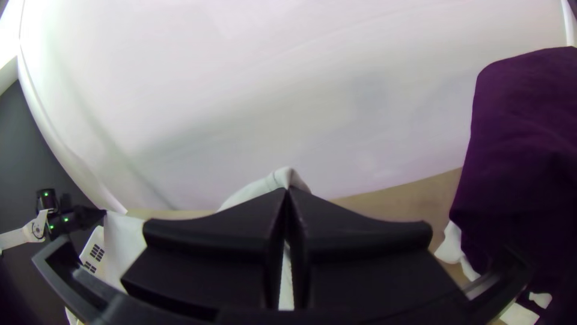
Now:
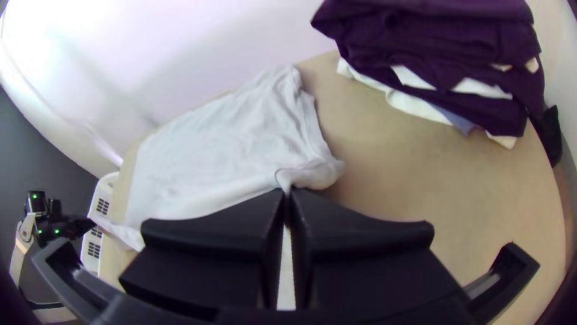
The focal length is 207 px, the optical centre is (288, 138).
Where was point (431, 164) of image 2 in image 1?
out of view
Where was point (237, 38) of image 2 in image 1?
[263, 128]
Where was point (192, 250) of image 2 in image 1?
on the gripper
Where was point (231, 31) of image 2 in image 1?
[254, 117]
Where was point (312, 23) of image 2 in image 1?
[454, 215]
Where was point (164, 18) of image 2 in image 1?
[158, 78]
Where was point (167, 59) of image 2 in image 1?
[166, 135]
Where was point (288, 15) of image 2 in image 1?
[350, 103]
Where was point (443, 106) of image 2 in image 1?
out of view
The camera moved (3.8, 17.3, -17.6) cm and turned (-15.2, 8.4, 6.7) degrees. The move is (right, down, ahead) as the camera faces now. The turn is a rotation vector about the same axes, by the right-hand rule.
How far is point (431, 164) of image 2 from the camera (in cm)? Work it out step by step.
In image 1: out of view, so can't triangulate
Estimated depth: about 21.9 cm
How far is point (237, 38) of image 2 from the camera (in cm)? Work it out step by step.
In image 1: (263, 128)
Lens distortion: too large to triangulate
Estimated depth: about 50.5 cm
